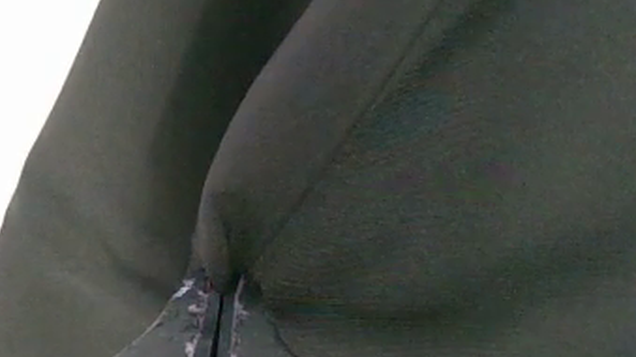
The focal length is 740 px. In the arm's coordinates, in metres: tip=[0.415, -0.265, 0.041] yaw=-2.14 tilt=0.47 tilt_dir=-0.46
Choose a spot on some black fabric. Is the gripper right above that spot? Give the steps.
Black fabric: at (441, 128)
Where the gripper would land: (225, 291)
Error right in the picture ≈ 0.039 m
Error up in the picture ≈ 0.035 m
Picture right, in the arm's axes = (cos(yaw), sin(yaw)) = (cos(-2.14), sin(-2.14)) = (-0.539, -0.842)
Picture up, in the arm's axes = (-sin(yaw), cos(yaw)) = (0.842, -0.539)
Move = error right × picture right + error up × picture up = 0.039 × (-0.539, -0.842) + 0.035 × (0.842, -0.539) = (0.008, -0.052) m
Goal = tip + move = (0.415, -0.265) + (0.008, -0.052) = (0.423, -0.317) m
Length of the move = √(0.008² + (-0.052)²) = 0.053 m
Lined up (within 0.02 m)? 0.053 ≥ 0.02, so no
